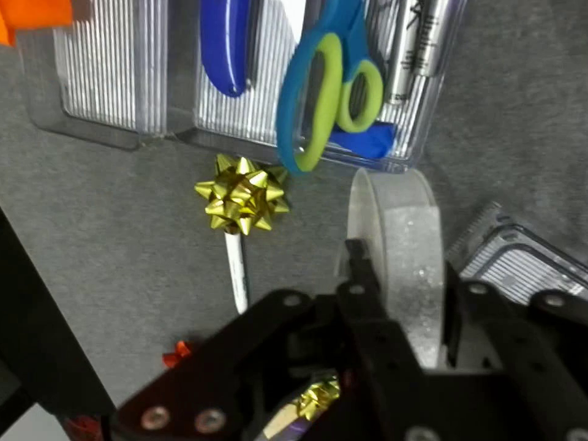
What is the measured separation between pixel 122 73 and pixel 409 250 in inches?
8.44

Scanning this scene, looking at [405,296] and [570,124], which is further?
[570,124]

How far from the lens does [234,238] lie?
0.382m

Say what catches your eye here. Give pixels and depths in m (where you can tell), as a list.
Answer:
- whitish-silver ribbon spool (409,244): 0.141 m
- transparent box (539,263)
- gold bow (242,194): 0.344 m

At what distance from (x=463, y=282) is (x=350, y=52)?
16.7 centimetres

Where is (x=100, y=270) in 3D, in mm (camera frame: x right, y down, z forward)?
(-192, 50, 456)

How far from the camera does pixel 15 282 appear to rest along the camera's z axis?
3.888 feet

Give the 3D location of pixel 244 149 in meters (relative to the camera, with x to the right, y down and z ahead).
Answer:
(-0.036, -0.051, 0.325)

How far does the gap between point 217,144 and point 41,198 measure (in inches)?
8.90

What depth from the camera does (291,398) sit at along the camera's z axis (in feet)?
0.389

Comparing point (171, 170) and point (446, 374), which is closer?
point (446, 374)

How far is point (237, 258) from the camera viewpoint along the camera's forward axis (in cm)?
38.9

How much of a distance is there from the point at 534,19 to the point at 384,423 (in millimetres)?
279

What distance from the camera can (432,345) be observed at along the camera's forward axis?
0.135 m

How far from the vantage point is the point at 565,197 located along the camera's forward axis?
0.297m

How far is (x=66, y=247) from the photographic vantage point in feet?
1.499

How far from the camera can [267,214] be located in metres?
0.360

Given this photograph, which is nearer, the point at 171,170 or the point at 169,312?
the point at 171,170
